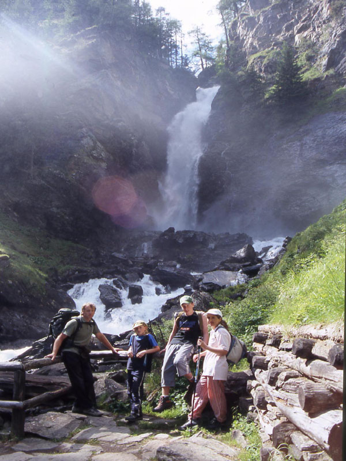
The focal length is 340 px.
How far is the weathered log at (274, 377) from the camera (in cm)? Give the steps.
Edges: (280, 367), (269, 384)
Real span ≈ 24.4 cm
Span in pixels = √((280 − 269)² + (384 − 367)²) = 20 px
Distance from the camera = focal length × real span ÷ span in pixels = 340 × 24.4 ÷ 20 = 414.8 cm
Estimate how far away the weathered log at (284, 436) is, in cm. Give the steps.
Edges: (286, 421), (286, 447)
Real span ≈ 24.3 cm
Span in pixels = 447 − 421 = 26 px
Distance from the camera = focal length × real span ÷ span in pixels = 340 × 24.3 ÷ 26 = 317.8 cm
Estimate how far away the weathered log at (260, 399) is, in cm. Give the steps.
Edges: (257, 387), (261, 409)
Real span ≈ 28.7 cm
Span in pixels = √((261 − 257)² + (409 − 387)²) = 22 px
Distance from the camera = focal length × real span ÷ span in pixels = 340 × 28.7 ÷ 22 = 443.5 cm
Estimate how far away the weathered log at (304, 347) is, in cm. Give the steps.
Edges: (292, 345), (314, 345)
Real span ≈ 22.2 cm
Span in pixels = 314 − 292 = 22 px
Distance from the camera = focal length × real span ÷ span in pixels = 340 × 22.2 ÷ 22 = 343.1 cm
